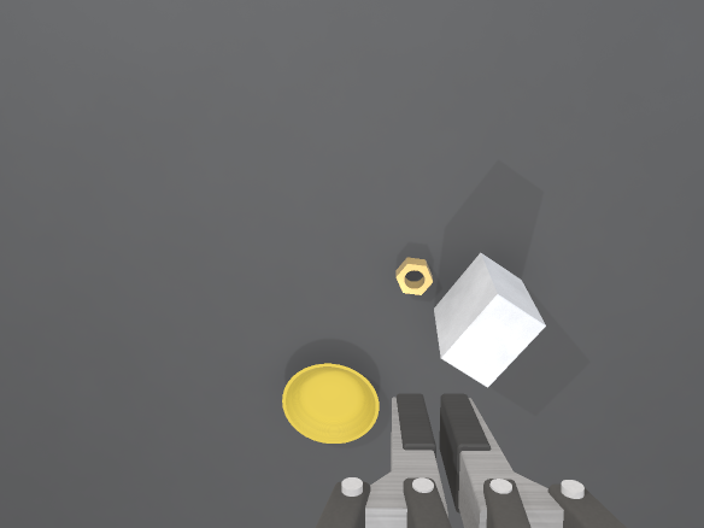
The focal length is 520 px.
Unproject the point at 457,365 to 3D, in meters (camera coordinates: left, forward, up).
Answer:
(-0.074, 0.365, -0.071)

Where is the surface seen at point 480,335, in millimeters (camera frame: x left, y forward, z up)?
(-88, 354, -49)

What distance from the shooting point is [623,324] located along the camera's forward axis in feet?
1.395

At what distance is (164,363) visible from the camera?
477 mm

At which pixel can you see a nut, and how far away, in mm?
[417, 285], 418 mm

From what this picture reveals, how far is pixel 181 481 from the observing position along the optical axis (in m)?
0.532

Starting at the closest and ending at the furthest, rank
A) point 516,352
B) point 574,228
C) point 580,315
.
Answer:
point 516,352 → point 574,228 → point 580,315

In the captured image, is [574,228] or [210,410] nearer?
[574,228]

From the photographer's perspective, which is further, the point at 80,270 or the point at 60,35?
the point at 80,270

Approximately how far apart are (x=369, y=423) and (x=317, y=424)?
0.163 feet

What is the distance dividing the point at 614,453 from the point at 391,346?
231 millimetres

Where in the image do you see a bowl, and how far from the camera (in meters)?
[330,403], 0.474 meters

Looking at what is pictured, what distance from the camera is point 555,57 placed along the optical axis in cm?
34.9

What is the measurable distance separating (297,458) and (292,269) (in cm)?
20.0

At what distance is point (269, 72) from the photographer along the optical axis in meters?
0.369

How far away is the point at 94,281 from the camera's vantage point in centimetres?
44.9

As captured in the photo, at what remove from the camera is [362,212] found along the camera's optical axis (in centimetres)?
40.5

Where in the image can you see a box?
(486,321)

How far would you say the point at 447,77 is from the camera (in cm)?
36.0

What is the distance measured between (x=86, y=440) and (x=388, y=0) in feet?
1.599
